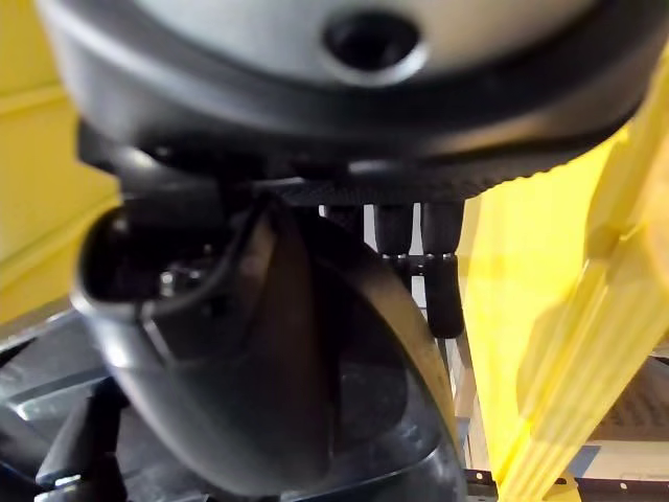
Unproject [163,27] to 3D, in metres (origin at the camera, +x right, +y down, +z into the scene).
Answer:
(-0.023, -0.029, 0.040)

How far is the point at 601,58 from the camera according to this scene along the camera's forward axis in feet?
0.147

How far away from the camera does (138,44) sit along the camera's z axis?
0.041m

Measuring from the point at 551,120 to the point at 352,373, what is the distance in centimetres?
7.6

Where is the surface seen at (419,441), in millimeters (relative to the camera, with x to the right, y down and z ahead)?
(27, 63, 108)

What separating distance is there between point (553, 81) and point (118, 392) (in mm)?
137

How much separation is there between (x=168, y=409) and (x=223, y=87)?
54 millimetres

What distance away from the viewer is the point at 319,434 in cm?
7.7

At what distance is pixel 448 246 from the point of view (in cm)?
13.6

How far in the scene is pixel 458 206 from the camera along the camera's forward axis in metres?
0.128

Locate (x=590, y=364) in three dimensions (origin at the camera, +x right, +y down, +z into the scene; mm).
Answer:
(151, 66, 192)

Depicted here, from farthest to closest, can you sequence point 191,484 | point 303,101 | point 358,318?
point 191,484, point 358,318, point 303,101

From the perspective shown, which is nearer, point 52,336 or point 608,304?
point 52,336

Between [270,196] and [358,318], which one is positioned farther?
[358,318]

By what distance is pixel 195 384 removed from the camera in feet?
0.174

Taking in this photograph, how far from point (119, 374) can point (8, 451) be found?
12.9 cm

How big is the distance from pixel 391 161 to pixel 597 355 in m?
0.208

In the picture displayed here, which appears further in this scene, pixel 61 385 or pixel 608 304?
pixel 608 304

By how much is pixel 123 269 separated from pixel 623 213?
187 millimetres

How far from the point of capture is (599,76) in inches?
1.83

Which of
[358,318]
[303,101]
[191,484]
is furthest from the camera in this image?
[191,484]

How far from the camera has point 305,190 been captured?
0.065 m

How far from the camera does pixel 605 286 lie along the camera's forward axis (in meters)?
0.154
